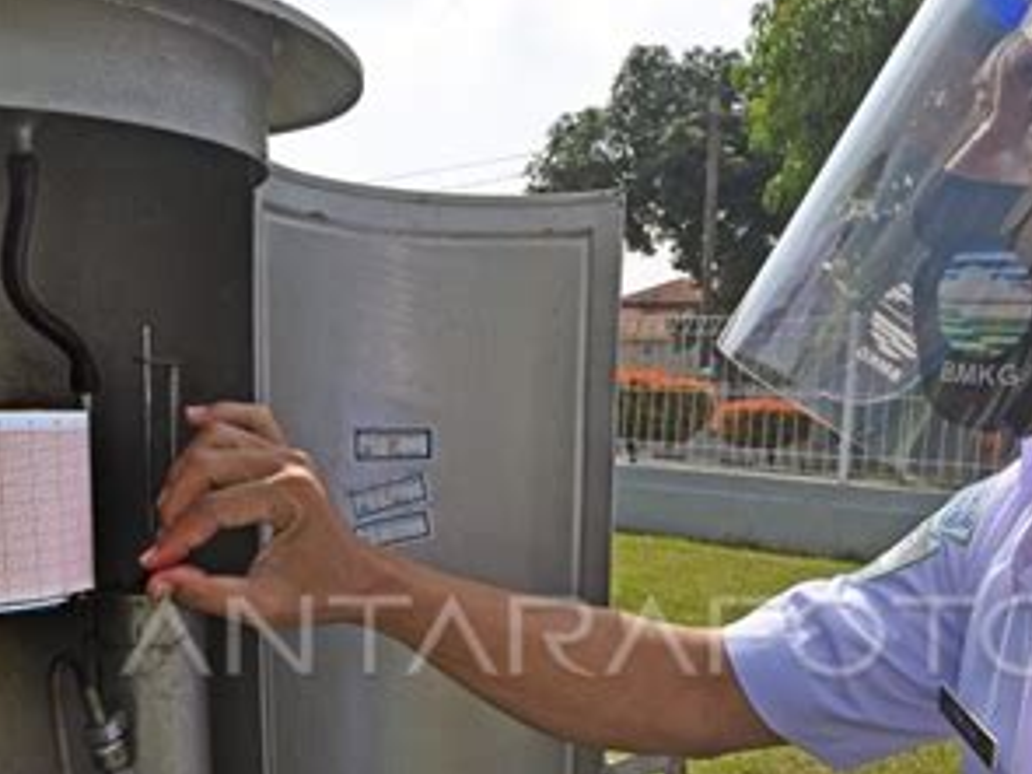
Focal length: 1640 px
Q: Of the black pipe at [19, 274] and the point at [323, 267], which has the smaller depth?
A: black pipe at [19, 274]
Q: In this picture, how far from the camera is the point at [162, 709], in cm?
A: 76.0
Q: Between the point at [606, 709] and the point at [29, 54], which is further from where the shot was taken?
A: point at [606, 709]
Q: how far is the point at [606, 709] from the black pipe at [19, 274] in real life
[cm]
A: 41.8
